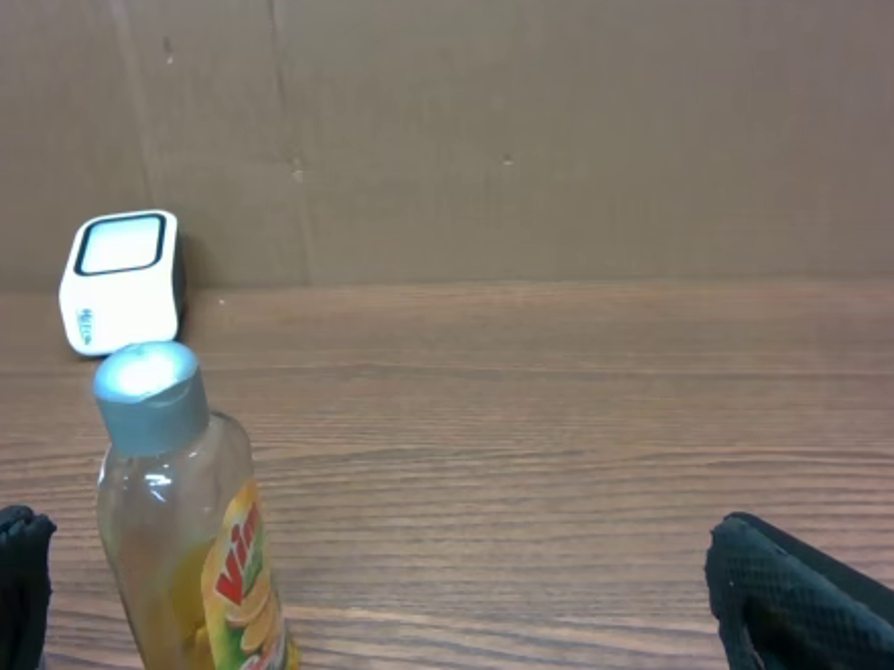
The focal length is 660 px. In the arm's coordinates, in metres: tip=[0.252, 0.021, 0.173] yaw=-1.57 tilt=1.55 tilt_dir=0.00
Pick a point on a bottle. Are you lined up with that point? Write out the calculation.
Bottle: pixel (181, 526)
Spot straight below the gripper: below the picture
Error right in the picture ≈ -0.071 m
Error up in the picture ≈ 0.081 m
Picture right, in the arm's axes = (cos(yaw), sin(yaw)) = (cos(-1.57), sin(-1.57)) = (0.001, -1.000)
Picture up, in the arm's axes = (-sin(yaw), cos(yaw)) = (1.000, 0.001)
Move = error right × picture right + error up × picture up = -0.071 × (0.001, -1.000) + 0.081 × (1.000, 0.001) = (0.081, 0.071) m
Target = tip + move = (0.252, 0.021) + (0.081, 0.071) = (0.333, 0.092) m
Distance to move = √(0.081² + 0.071²) = 0.108 m
Lined up (within 0.02 m)? 0.108 ≥ 0.02, so no
